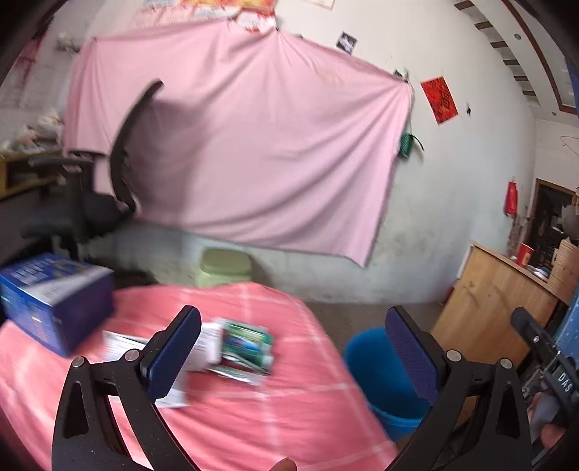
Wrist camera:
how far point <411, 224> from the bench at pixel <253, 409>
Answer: 1.474 meters
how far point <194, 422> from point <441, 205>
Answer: 1.768 meters
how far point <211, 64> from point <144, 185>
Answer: 0.673 meters
